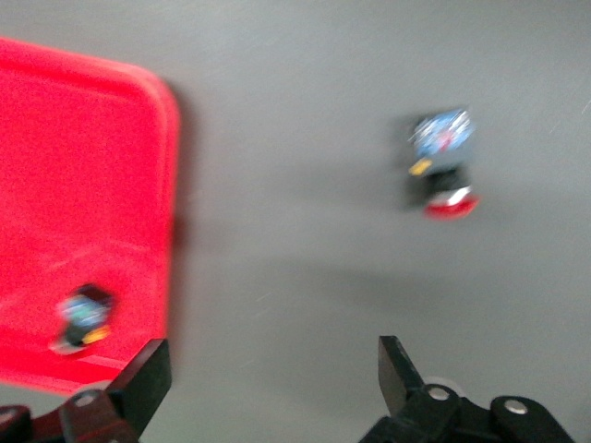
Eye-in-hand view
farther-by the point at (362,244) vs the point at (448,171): 5cm
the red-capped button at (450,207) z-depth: 28cm
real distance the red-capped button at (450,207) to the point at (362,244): 8cm
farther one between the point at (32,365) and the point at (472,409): The point at (32,365)
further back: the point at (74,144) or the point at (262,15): The point at (74,144)
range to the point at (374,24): 26cm
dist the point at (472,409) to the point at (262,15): 27cm
